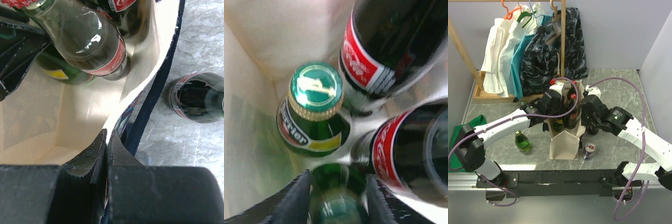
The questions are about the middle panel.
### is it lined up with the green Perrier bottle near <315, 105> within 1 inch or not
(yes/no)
No.

